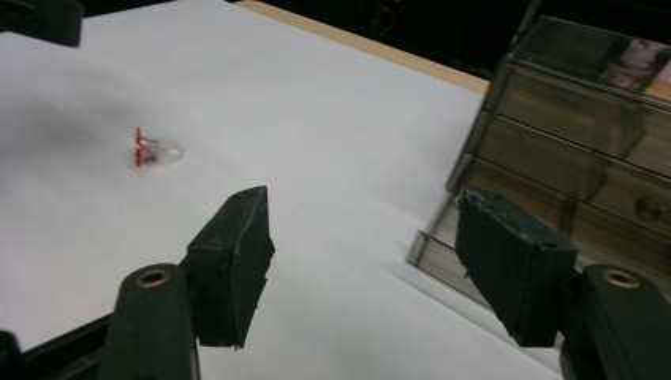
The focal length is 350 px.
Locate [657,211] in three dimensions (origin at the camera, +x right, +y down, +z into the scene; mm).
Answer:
(179, 12, 189)

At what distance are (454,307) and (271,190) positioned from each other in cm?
14.0

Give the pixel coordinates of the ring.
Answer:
[146,148]

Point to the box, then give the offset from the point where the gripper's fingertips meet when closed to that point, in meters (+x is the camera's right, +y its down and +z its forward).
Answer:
[584, 135], offset (0.131, -0.037, 0.079)

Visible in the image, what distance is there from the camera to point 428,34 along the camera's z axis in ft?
5.654

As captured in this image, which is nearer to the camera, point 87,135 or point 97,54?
point 87,135

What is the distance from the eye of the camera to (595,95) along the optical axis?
0.179 m

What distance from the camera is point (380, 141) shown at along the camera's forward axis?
0.992 feet

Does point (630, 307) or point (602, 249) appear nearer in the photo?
point (630, 307)

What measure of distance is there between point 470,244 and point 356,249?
129 mm

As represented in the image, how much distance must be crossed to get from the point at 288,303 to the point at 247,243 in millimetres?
119

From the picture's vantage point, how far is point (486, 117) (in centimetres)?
21.6

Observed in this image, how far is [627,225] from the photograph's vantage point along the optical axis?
0.219 metres

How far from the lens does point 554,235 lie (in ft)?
0.233

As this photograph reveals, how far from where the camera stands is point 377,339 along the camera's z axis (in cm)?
17.4

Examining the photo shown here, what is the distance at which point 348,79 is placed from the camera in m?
0.382

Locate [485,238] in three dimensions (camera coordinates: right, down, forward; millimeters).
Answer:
(37, 12, 84)

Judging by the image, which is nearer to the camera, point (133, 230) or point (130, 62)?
point (133, 230)

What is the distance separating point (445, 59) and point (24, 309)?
1862 millimetres
